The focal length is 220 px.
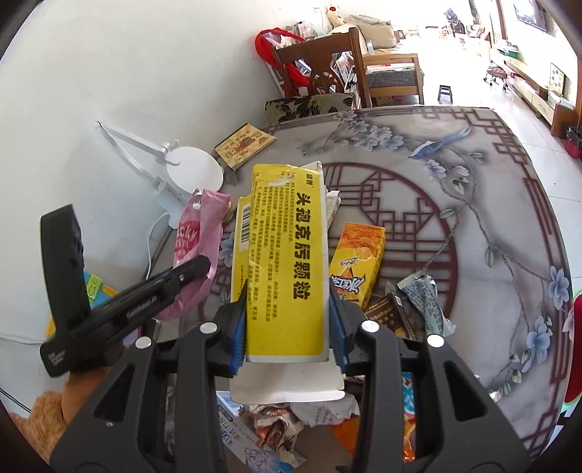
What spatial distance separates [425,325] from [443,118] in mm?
472

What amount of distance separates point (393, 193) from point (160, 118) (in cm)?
64.2

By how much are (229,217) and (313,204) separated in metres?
0.376

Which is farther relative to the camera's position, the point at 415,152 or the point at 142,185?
the point at 142,185

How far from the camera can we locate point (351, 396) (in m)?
0.170

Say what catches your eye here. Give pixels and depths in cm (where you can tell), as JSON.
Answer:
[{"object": "patterned table", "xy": [491, 218]}, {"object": "brown wrapper", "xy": [389, 316], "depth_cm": 22.2}, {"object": "grey crumpled wrapper", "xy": [425, 302], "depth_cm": 20.7}, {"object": "flattened yellow box", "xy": [283, 255], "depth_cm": 10.7}, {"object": "orange juice carton", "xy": [358, 262], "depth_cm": 25.7}]

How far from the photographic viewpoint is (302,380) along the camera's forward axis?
0.104 meters

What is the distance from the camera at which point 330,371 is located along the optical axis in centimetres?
10.3

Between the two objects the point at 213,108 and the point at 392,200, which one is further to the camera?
the point at 213,108

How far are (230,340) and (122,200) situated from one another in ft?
1.851

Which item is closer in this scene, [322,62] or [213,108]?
[213,108]

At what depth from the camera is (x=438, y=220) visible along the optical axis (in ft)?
0.905

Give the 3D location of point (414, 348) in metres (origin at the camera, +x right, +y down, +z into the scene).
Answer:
(0.050, 0.047, 0.069)

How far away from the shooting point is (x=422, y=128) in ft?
1.309

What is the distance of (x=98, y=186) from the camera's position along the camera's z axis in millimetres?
387

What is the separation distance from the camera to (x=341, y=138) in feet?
1.576

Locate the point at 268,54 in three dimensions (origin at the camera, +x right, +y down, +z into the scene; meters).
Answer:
(-0.096, -0.830, 0.831)

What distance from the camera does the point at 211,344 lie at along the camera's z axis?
7.2 cm
